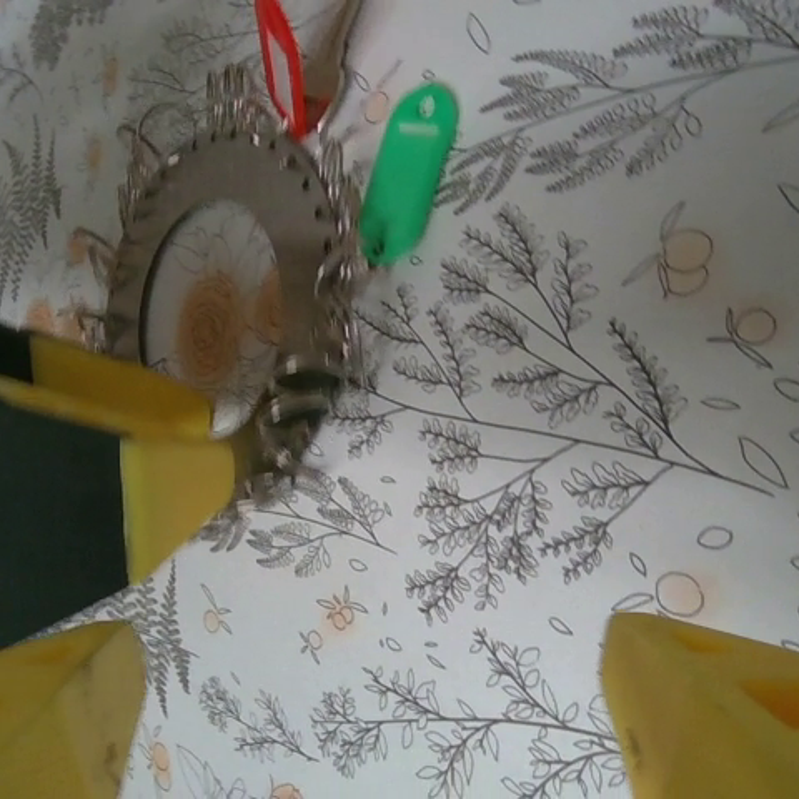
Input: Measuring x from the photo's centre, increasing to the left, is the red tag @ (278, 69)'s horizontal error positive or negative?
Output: positive
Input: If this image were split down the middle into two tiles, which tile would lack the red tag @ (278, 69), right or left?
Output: right
